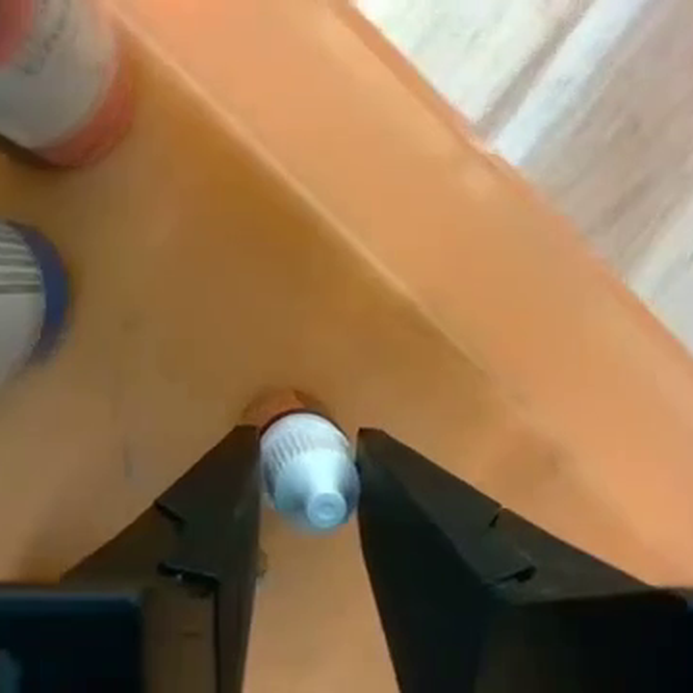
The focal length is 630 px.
(1) Which way is the small bottle seen at 10,66, left or right of the gripper jaws? Use a full sentence.
Solution: The small bottle seen at 10,66 is positioned to the gripper's left.
(2) In this camera frame, is the small bottle seen at 10,66 above or below where the gripper is pointing, i.e. should it move up or down? Use a full sentence.
Solution: For the fingers to point right at the small bottle seen at 10,66, the wrist-cam view says move up.
